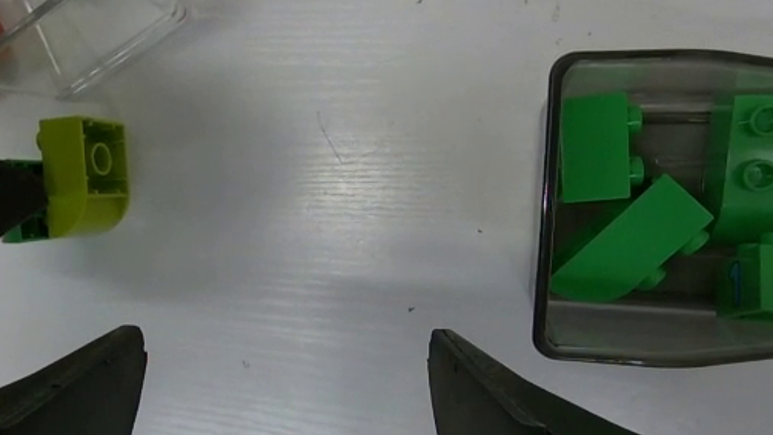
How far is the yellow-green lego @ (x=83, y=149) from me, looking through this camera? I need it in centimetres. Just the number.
23.3
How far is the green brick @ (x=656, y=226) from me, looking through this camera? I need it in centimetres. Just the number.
17.7
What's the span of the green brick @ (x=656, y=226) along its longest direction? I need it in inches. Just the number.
1.7
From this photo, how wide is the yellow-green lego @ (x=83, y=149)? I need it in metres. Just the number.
0.035
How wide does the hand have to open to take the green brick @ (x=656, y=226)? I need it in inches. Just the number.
1.0
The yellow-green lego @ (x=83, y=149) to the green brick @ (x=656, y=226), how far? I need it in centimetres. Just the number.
20.1
